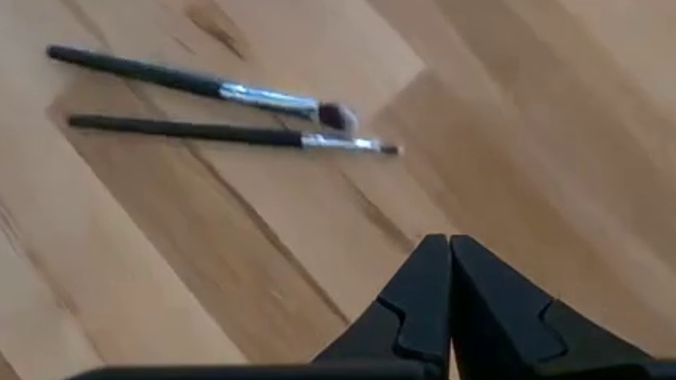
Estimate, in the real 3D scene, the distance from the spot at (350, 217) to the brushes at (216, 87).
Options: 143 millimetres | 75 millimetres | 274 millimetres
75 millimetres
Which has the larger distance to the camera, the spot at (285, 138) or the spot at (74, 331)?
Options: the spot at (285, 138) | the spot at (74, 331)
the spot at (74, 331)
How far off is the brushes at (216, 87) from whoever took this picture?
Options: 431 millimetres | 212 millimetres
212 millimetres
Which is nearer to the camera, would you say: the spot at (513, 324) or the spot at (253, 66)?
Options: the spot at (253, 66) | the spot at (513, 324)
the spot at (513, 324)
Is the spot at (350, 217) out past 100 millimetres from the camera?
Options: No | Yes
Yes
